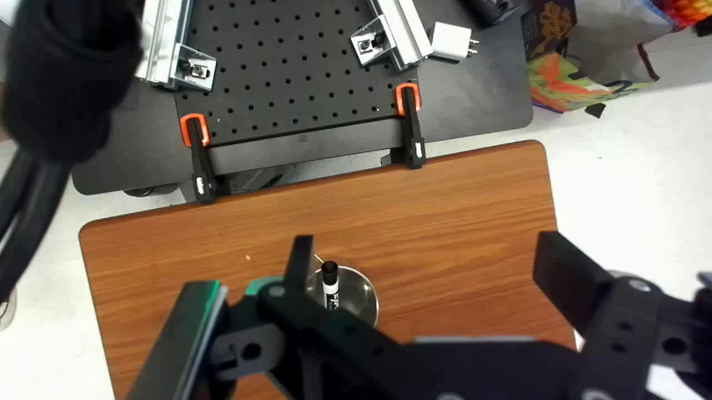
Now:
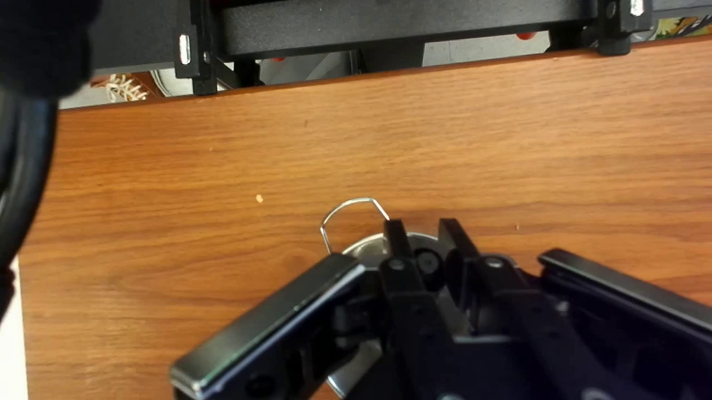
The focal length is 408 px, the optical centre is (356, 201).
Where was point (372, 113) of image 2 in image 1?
[304, 205]
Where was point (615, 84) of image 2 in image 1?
[418, 182]
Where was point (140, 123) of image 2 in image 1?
[169, 223]
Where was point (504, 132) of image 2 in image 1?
[371, 209]
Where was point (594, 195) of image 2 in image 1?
[414, 234]
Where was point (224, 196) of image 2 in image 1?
[227, 258]
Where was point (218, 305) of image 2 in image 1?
hidden
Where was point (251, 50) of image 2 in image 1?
[229, 171]
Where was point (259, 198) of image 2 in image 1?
[248, 257]
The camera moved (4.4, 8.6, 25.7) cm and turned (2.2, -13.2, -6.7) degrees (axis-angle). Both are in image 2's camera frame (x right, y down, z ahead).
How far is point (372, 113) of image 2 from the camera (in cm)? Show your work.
In image 1: (304, 205)
Lens distortion: small
With the camera's turn undone = (304, 205) rotated by (-2.2, 13.2, 6.7) degrees = (397, 220)
Disparity in y = 220 - 113 = 107 px
Pixels from centre = 220 - 201 = 19 px
Depth = (focal length * move down - pixels from centre * move ahead) / disparity = (408 * 8.6 - 19 * 25.7) / 107 = (3508.8 - 488.3) / 107 = 3020.5 / 107 = 28.2 cm
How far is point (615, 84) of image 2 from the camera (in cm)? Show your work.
In image 1: (418, 182)
Lens distortion: small
With the camera's turn undone = (418, 182) rotated by (-2.2, 13.2, 6.7) degrees = (520, 211)
Disparity in y = 211 - 84 = 127 px
Pixels from centre = 211 - 201 = 10 px
Depth = (focal length * move down - pixels from centre * move ahead) / disparity = (408 * 8.6 - 10 * 25.7) / 127 = (3508.8 - 257) / 127 = 3251.8 / 127 = 25.6 cm
